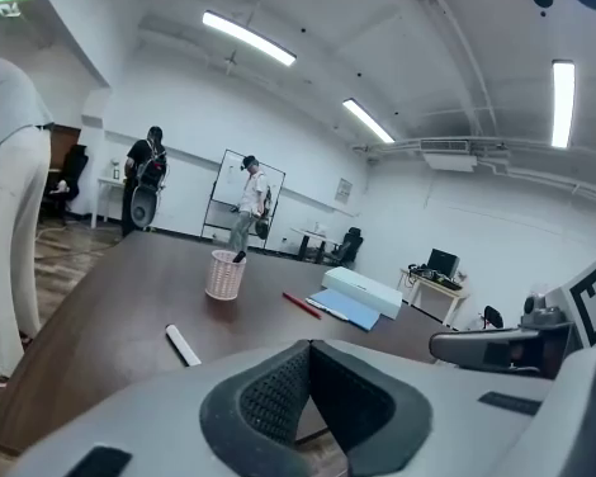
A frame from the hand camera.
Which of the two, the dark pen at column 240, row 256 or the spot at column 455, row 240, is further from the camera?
spot at column 455, row 240
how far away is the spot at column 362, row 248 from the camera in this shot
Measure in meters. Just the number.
4.5
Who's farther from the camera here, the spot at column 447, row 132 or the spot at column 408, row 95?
spot at column 447, row 132
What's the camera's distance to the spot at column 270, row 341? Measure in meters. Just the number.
0.3
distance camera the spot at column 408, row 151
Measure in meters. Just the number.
3.6
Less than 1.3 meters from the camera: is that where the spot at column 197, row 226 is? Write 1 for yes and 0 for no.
0
